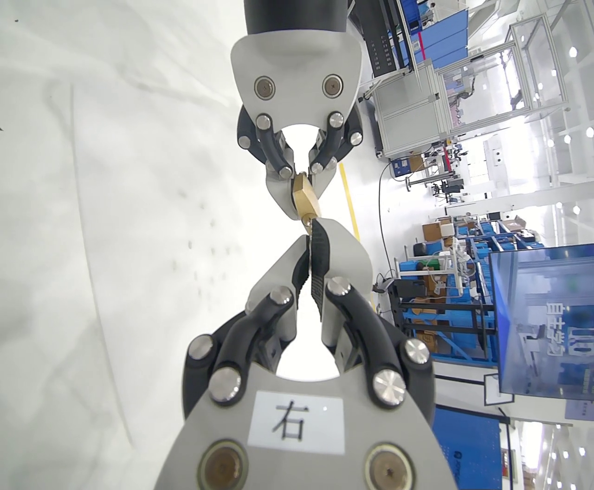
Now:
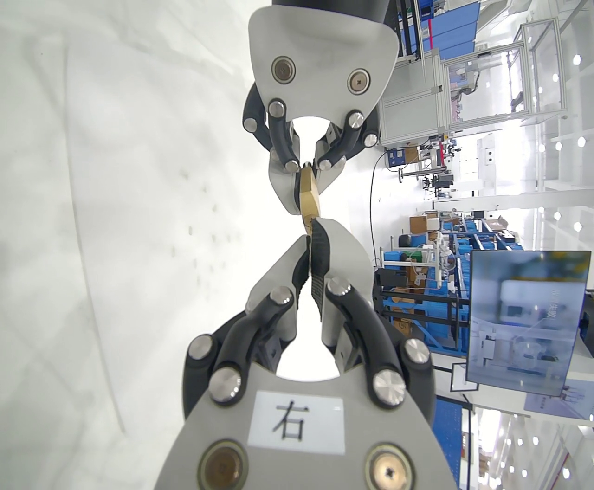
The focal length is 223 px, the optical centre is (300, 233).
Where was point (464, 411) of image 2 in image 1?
[501, 426]
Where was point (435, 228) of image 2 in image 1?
[450, 234]
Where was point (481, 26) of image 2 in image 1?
[472, 32]
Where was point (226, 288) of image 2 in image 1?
[228, 300]
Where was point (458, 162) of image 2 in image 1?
[466, 165]
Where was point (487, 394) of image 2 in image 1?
[524, 405]
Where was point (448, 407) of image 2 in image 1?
[484, 423]
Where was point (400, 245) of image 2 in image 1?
[415, 254]
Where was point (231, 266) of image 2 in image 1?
[231, 278]
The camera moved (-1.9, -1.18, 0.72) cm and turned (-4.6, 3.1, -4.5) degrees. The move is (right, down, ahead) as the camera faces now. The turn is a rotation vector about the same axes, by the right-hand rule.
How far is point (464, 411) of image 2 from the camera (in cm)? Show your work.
Same point in image 1: (501, 426)
Lens distortion: too large to triangulate
Depth ≈ 250.2 cm
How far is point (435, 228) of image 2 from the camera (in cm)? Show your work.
Same point in image 1: (450, 234)
Lens distortion: small
Without the rotation = (450, 234) rotated by (4.6, -3.1, 4.5) degrees = (433, 227)
Disparity in x = 433 - 435 = -2 px, too small to triangulate
Depth ≈ 503.6 cm
